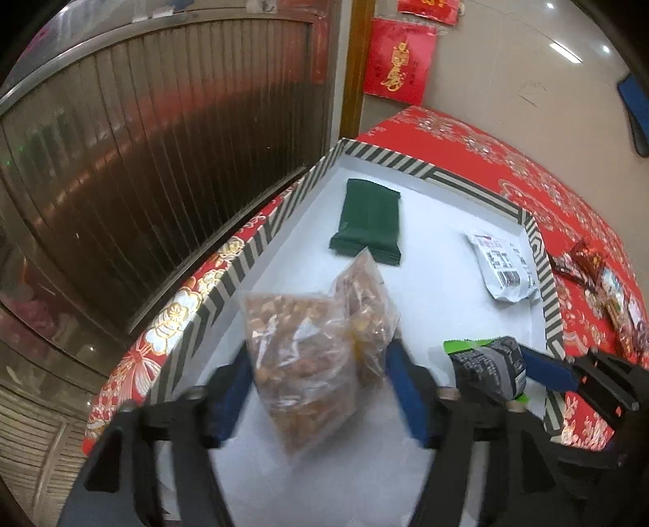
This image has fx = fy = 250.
Ranking the surface at <259, 178> and the surface at <194, 132> by distance from the camera, which comes out farther?
A. the surface at <259, 178>
B. the surface at <194, 132>
A
Range to the surface at <500, 156>?
A. 0.374 metres
B. 0.265 metres
C. 0.529 metres
A
Please tell me the depth of the surface at <252, 453> as seen from the camera.
A. 0.395 metres
B. 0.052 metres
C. 0.200 metres
D. 0.102 metres
D
